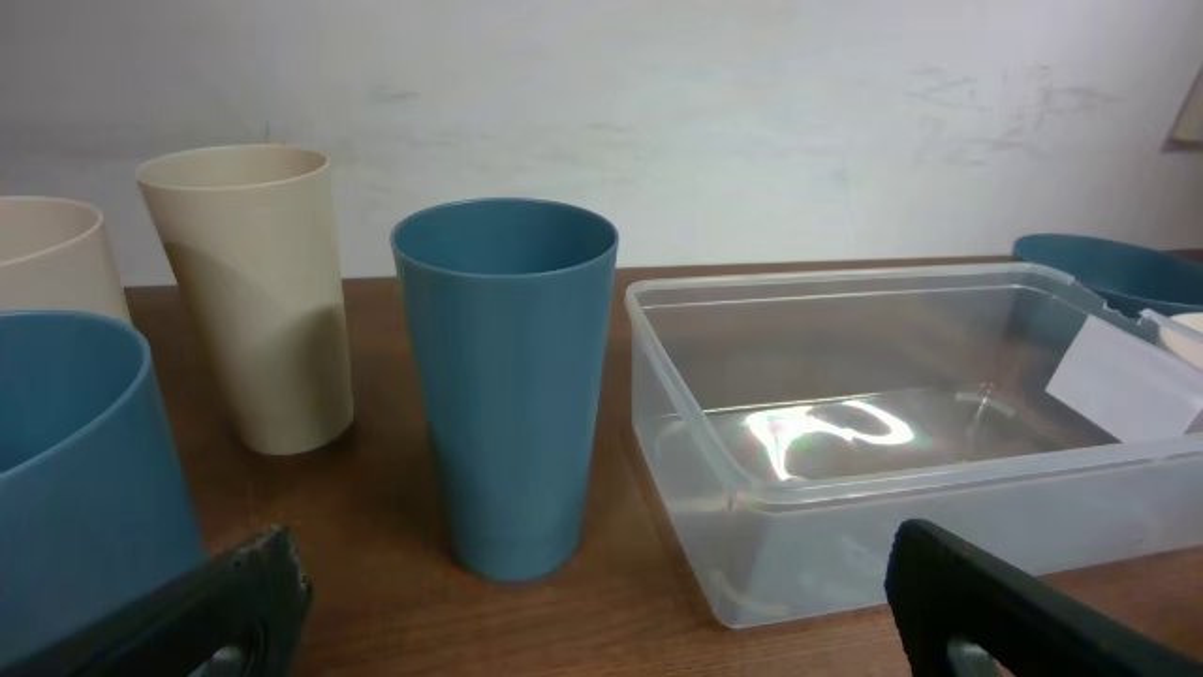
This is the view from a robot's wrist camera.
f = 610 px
With the container @ (846, 407) as the reference, is the blue cup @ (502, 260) to its left or right in the image?
Left.
Vertical direction only, in the image: which way is the blue cup from the container @ (846, 407), up or down?
Up.
Relative to where the container @ (846, 407) is, is the blue cup closer to the lens or farther from it?
Closer.
Is the blue cup under 1.2 inches wide? (yes/no)
No.
